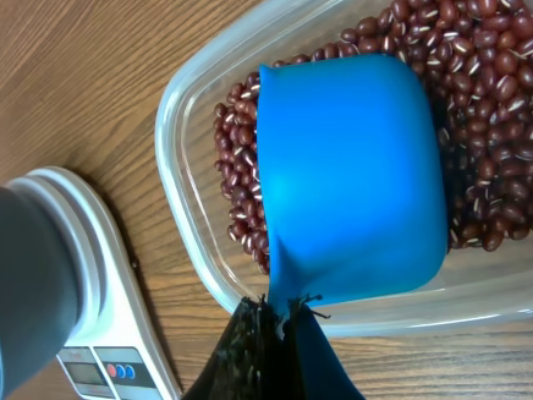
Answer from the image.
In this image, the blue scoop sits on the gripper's right.
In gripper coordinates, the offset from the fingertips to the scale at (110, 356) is 5.9 inches to the left, 8.1 inches down and 6.6 inches forward.
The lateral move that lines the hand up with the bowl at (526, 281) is 2.7 inches to the right.
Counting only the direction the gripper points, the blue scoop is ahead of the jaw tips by 1.3 inches.
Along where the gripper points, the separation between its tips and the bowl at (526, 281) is 0.7 inches.
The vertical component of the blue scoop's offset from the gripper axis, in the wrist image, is 1.2 inches up.
